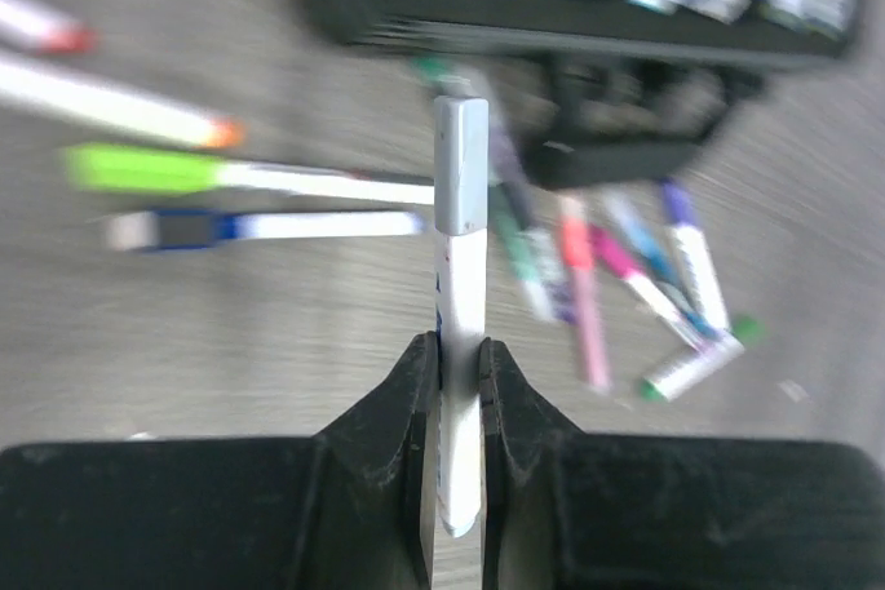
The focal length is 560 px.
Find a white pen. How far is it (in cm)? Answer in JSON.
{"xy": [459, 112], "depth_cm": 12.1}
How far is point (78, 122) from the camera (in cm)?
17.2
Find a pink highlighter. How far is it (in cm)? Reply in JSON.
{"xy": [615, 257], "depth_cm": 30.8}
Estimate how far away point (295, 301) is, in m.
0.222
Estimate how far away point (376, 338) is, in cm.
24.6
